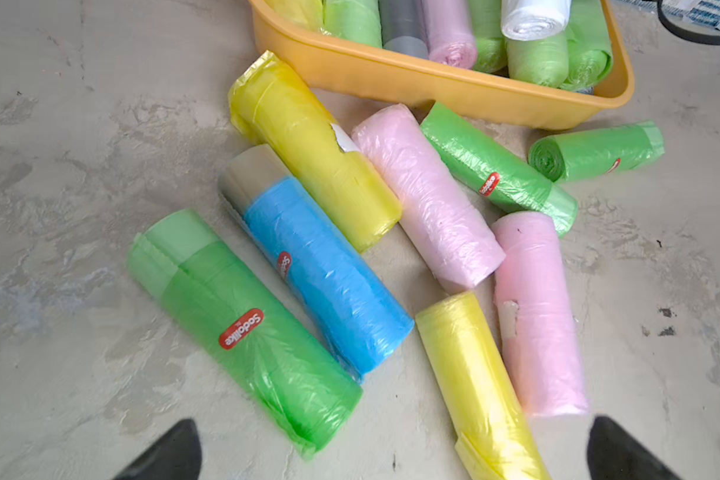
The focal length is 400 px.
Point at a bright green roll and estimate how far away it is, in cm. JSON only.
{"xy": [577, 155], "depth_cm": 34.8}
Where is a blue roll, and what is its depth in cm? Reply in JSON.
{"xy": [362, 319], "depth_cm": 23.2}
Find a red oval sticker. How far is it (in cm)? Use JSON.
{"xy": [240, 329], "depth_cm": 21.0}
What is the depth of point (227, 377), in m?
0.234
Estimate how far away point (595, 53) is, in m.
0.338
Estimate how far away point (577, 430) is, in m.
0.297
